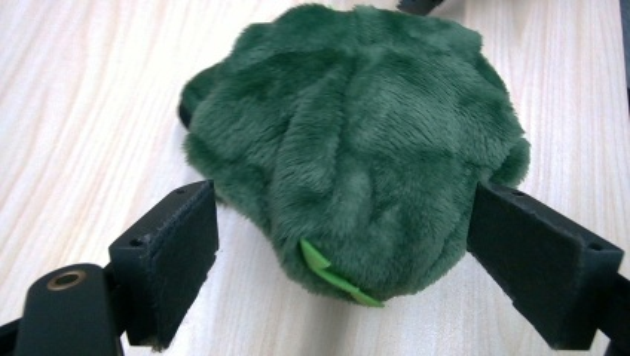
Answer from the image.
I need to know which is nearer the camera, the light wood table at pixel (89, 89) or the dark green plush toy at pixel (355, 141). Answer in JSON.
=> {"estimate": "dark green plush toy"}
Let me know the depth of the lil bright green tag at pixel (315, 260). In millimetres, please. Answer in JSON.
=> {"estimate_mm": 117}
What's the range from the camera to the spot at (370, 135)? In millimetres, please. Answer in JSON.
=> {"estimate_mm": 121}
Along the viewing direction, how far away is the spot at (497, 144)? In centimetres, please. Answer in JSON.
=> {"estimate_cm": 12.5}
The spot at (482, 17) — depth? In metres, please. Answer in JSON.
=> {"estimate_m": 0.223}
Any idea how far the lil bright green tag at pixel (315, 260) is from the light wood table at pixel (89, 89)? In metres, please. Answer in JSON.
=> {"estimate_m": 0.202}
